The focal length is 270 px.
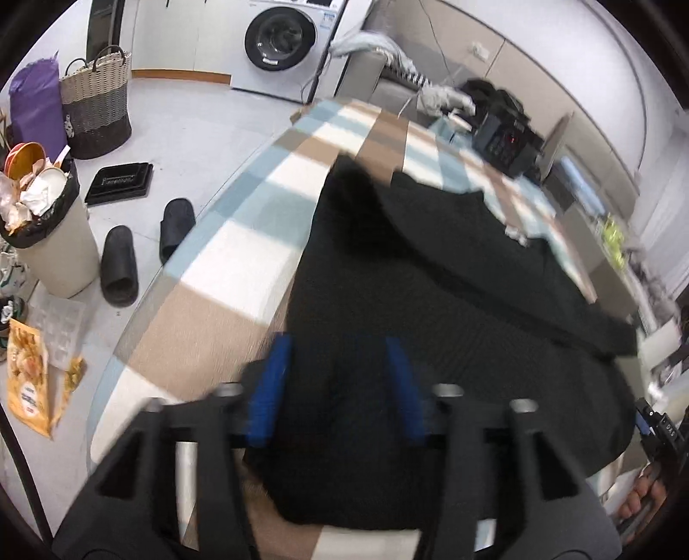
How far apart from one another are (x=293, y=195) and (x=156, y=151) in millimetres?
1272

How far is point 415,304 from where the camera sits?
0.618 ft

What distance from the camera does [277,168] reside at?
289mm

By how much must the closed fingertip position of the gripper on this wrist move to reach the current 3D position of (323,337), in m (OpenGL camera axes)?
(-0.008, -0.003, -0.022)

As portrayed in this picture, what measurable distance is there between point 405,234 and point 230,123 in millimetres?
1583

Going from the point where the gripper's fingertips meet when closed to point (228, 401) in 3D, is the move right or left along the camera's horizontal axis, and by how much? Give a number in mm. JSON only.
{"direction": "left", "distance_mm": 32}

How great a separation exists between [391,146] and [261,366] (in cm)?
43.8

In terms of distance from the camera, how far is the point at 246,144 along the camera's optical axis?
125.4cm

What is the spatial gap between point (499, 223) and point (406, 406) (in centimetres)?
35.7

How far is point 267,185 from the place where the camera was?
0.869 ft

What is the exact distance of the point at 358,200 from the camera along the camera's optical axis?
0.218 metres

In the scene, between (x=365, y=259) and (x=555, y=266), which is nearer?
(x=365, y=259)

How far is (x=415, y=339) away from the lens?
0.172 m

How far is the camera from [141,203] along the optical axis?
0.823 metres

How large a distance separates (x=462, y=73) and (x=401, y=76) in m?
0.999

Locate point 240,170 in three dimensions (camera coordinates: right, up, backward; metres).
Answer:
(-0.442, 0.472, -1.112)

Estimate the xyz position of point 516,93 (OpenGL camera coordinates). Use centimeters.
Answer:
(192.5, 191.3, -183.6)

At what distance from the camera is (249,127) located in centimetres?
137.0

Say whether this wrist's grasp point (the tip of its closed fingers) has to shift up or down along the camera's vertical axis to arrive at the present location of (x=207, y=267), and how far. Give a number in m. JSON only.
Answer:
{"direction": "up", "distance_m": 0.039}

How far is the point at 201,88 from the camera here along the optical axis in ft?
5.194

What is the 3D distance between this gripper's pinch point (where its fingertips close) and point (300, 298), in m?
0.046

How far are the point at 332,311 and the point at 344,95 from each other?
5.705ft

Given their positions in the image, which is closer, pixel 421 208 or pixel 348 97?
pixel 421 208

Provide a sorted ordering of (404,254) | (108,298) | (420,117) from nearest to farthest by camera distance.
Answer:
(404,254)
(108,298)
(420,117)

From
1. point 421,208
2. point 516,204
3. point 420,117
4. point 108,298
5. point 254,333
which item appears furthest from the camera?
point 420,117

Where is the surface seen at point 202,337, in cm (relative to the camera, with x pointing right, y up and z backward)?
(-8.9, -4.4, -15.8)

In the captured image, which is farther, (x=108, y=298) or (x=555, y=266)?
(x=108, y=298)
